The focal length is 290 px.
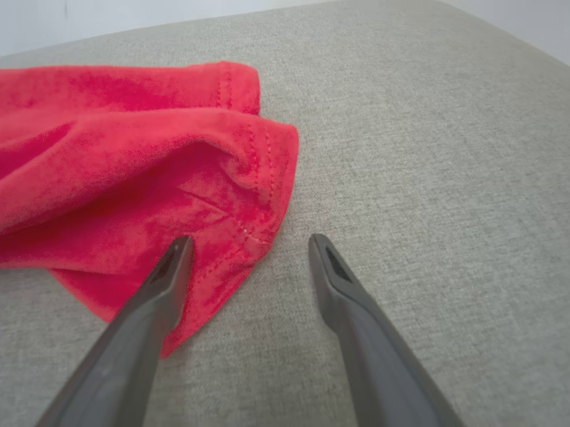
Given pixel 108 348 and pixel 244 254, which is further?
pixel 244 254

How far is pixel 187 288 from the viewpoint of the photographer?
96 millimetres

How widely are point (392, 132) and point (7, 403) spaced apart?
7.43 inches

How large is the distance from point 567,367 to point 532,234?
4.9cm

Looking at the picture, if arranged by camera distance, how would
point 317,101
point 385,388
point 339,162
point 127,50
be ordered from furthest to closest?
point 127,50, point 317,101, point 339,162, point 385,388

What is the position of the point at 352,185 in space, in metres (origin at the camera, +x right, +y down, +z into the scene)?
(0.029, -0.012, 0.130)

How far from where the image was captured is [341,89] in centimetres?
18.0

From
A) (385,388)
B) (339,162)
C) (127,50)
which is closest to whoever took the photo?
(385,388)

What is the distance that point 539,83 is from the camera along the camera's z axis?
19.2 cm

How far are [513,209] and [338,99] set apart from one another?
3.96 inches

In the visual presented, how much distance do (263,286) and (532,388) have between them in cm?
8.7

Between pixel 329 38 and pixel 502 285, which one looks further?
pixel 329 38

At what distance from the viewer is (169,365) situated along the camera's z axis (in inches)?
3.40

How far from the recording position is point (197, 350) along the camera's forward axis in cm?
8.9

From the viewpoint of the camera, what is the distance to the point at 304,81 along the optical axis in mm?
186

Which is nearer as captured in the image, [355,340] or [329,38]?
[355,340]

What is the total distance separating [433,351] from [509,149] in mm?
112

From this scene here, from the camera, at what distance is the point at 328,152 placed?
0.14 m

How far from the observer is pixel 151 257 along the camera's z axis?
0.10 m

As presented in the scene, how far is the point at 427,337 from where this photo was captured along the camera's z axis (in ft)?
0.31

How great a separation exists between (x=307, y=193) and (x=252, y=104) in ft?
0.14

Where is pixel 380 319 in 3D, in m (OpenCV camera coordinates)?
(0.024, 0.027, 0.073)

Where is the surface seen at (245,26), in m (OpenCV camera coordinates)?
(-0.035, -0.164, 0.265)
